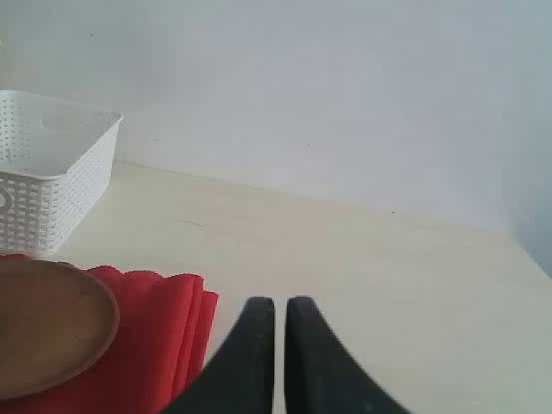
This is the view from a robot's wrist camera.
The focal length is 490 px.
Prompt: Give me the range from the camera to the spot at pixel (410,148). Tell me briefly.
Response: The spot at pixel (410,148) sits about 67.0 centimeters away.

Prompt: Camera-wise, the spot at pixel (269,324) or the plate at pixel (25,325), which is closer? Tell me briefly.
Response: Closer: the spot at pixel (269,324)

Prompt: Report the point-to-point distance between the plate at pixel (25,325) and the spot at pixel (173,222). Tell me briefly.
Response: That's roughly 22.2 centimeters.

